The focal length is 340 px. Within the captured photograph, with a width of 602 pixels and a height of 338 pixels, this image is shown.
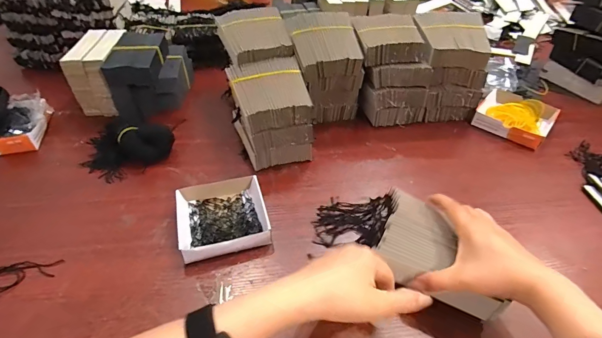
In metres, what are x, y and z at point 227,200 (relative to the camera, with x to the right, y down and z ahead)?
(-0.101, 0.043, 0.458)

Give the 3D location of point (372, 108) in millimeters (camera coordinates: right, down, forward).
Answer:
(122, -104, 573)

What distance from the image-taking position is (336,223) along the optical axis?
43.0cm

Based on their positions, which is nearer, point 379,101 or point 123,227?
point 123,227

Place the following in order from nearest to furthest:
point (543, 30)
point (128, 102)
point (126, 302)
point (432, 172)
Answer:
point (126, 302) < point (432, 172) < point (128, 102) < point (543, 30)

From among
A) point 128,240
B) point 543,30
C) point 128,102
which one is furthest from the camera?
point 543,30

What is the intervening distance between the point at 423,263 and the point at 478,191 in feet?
0.710

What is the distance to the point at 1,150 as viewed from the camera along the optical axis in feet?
1.666

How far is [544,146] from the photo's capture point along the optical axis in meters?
0.559

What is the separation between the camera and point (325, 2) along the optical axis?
0.809 m

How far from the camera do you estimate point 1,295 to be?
350 mm

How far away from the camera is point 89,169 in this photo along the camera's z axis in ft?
1.622

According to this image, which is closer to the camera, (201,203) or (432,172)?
(201,203)

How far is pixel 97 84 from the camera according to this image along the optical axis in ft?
1.839

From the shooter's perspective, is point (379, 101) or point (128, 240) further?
point (379, 101)

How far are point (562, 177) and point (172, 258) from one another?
56.4cm

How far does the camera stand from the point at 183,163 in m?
0.507

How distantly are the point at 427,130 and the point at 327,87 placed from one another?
194 mm

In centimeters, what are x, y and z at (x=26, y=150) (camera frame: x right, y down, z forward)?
(-42.5, -2.9, 52.0)

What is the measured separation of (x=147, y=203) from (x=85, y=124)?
247 millimetres

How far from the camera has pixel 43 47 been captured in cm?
70.0

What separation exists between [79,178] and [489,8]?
117.1cm

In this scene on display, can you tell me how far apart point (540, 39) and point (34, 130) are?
1.165 m
